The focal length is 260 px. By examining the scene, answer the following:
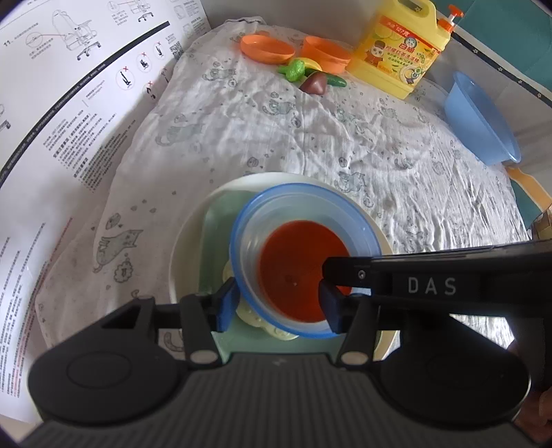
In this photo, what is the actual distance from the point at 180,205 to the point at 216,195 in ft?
0.121

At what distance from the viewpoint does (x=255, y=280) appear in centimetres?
14.0

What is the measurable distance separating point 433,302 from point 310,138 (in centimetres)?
25.4

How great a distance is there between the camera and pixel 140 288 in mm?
166

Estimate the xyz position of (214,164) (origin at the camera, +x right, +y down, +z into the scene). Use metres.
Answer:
(-0.061, -0.054, 0.236)

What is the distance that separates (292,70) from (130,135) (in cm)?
23.9

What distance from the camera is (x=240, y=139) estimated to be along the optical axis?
260mm

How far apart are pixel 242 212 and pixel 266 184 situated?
7.5cm

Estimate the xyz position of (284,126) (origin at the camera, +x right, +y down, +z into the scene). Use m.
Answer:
(0.007, -0.112, 0.291)

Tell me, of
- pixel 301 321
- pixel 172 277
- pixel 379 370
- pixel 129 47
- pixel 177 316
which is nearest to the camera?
pixel 379 370

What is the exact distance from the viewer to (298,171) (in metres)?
0.258

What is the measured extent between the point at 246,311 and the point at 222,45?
15.97 inches

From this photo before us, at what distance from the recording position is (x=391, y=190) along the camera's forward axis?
29.2 cm

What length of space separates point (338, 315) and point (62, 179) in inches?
10.21

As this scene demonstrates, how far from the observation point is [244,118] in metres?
0.278

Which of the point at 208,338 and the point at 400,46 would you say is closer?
the point at 208,338

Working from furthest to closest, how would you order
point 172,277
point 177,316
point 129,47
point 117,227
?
point 129,47, point 117,227, point 172,277, point 177,316

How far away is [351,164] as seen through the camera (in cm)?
29.1

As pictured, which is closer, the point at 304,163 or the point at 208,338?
the point at 208,338

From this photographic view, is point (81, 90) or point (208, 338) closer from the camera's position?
point (208, 338)

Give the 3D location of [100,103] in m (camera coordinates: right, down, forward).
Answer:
(-0.200, -0.132, 0.215)

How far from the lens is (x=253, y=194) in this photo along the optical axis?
0.216 meters

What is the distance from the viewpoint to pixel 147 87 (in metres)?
0.282
